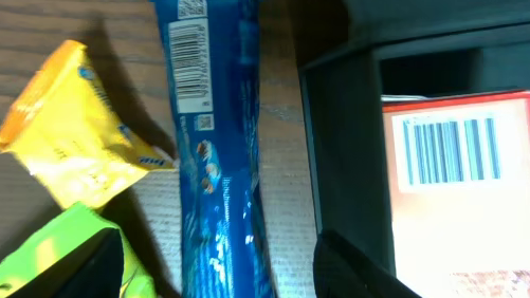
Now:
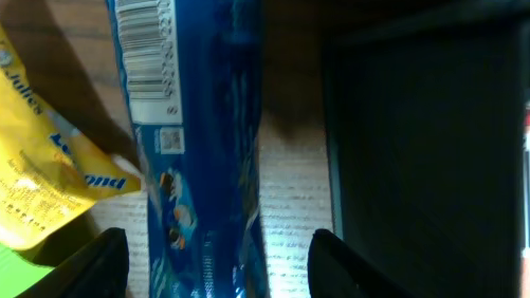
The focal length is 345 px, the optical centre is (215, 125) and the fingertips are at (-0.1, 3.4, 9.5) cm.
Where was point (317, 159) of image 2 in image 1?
[299, 147]
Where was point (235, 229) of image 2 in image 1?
[244, 178]
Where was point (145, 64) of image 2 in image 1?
[189, 76]
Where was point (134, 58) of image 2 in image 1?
[182, 72]
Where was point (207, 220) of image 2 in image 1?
[227, 172]
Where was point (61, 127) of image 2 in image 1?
[122, 123]
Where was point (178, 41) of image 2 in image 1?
[210, 62]
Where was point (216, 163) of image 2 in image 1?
[232, 137]
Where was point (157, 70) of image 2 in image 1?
[196, 79]
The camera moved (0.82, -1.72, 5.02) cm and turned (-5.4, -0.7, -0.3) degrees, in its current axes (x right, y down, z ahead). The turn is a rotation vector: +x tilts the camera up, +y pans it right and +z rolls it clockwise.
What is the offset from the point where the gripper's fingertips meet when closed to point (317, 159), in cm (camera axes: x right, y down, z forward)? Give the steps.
Same point in image 1: (299, 147)
Lens distortion: small
Corrected for the turn = (299, 147) rotated by (5.4, 0.7, 0.3) degrees = (303, 115)
Parallax in y = 115 - 159 = -44 px
Pixels from centre = 115 - 125 = -10 px
Depth = (focal length * move down - pixels from centre * move ahead) / parallax = (345 * (-1.72) - (-10) * 5.02) / (-44) = (-593.4 - (-50.2)) / (-44) = -543.2 / (-44) = 12.3 cm
Right of the camera = (x - centre x) * depth / focal length = (317 - 215) * 12.3 / 345 = 3.6 cm
Down from the camera = (y - centre y) * depth / focal length = (159 - 125) * 12.3 / 345 = 1.2 cm
From the fingertips = (right, down, depth) - fingertips = (3.6, 1.2, 12.3) - (-0.1, 3.4, 9.5) = (3.7, -2.2, 2.8) cm
Between the fingers? no
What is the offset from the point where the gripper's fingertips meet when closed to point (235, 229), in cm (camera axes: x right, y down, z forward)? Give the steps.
Same point in image 1: (244, 178)
Lens distortion: small
Corrected for the turn = (244, 178) rotated by (5.4, 0.7, 0.3) degrees = (248, 145)
Parallax in y = 145 - 229 = -84 px
Pixels from centre = 145 - 125 = 20 px
Depth = (focal length * move down - pixels from centre * move ahead) / parallax = (345 * (-1.72) - 20 * 5.02) / (-84) = (-593.4 - 100.4) / (-84) = -693.8 / (-84) = 8.3 cm
Right of the camera = (x - centre x) * depth / focal length = (235 - 215) * 8.3 / 345 = 0.5 cm
Down from the camera = (y - centre y) * depth / focal length = (229 - 125) * 8.3 / 345 = 2.5 cm
From the fingertips = (right, down, depth) - fingertips = (0.5, 2.5, 8.3) - (-0.1, 3.4, 9.5) = (0.6, -0.9, -1.2) cm
Between the fingers? maybe
